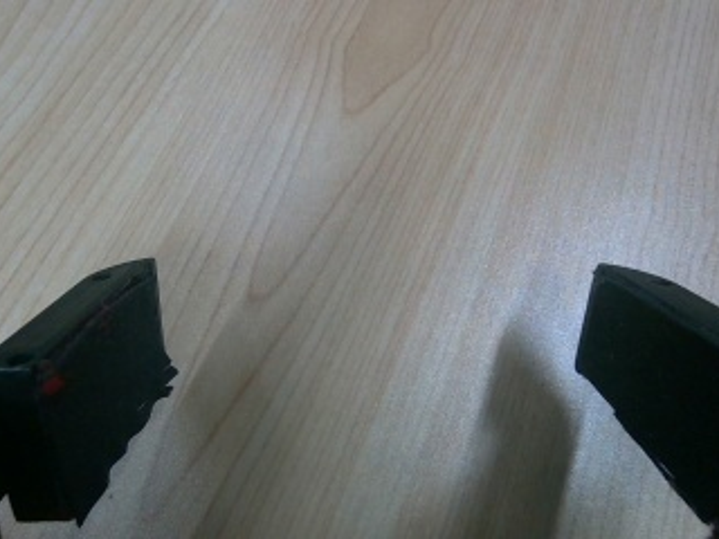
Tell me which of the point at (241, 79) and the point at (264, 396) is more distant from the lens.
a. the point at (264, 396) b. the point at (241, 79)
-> b.
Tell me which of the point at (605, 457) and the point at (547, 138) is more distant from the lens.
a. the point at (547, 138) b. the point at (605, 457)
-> a.
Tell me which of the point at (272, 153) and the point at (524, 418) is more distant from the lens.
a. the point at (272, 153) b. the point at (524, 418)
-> a.
